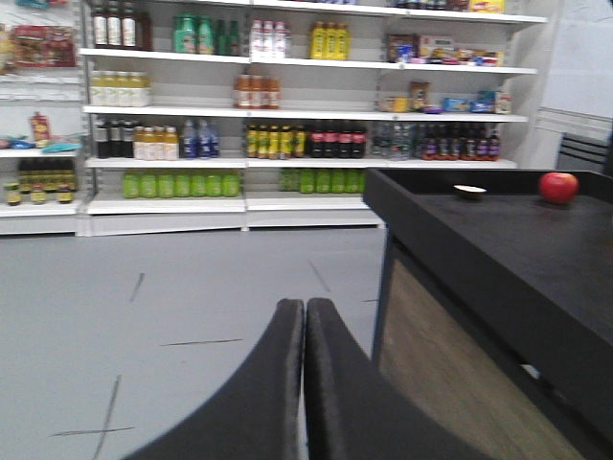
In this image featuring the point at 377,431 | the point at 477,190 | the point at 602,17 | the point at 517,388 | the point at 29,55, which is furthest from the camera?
the point at 29,55

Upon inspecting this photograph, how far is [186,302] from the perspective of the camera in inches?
81.17

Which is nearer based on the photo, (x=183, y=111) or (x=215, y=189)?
(x=183, y=111)

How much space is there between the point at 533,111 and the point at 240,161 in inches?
77.61

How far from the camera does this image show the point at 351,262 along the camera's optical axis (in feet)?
8.395

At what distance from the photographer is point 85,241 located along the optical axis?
8.710 feet

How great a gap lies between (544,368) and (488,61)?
2.740 m

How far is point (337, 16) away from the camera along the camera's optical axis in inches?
116.94

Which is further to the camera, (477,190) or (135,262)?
(135,262)

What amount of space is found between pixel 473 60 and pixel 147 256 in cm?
226.6

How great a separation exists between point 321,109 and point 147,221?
4.358 ft

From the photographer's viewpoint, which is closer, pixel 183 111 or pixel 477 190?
pixel 477 190

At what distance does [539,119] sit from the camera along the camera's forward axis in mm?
2749

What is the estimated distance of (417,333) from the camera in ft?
3.804

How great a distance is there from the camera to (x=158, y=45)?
9.348ft

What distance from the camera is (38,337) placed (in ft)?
5.805

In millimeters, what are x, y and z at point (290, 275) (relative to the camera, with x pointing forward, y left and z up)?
(2370, 58, -302)

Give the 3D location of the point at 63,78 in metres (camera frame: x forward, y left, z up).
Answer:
(2.809, 1.393, 0.803)

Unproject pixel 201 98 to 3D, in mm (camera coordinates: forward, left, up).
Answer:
(3006, 634, 739)

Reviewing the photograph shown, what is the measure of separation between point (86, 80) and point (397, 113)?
187.8 centimetres

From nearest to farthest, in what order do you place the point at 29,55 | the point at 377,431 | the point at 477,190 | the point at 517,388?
the point at 377,431
the point at 517,388
the point at 477,190
the point at 29,55

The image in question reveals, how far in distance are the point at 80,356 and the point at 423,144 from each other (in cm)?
233.8

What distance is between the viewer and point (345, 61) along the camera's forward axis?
2.762m
